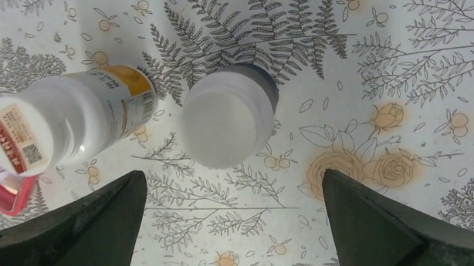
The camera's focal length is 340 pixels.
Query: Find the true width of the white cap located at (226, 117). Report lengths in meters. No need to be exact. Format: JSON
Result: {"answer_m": 0.05}
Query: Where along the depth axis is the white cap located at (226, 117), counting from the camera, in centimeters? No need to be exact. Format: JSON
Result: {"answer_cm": 15}
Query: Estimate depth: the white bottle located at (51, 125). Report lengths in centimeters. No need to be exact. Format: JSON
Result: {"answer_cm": 15}
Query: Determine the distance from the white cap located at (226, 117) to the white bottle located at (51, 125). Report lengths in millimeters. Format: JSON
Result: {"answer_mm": 80}
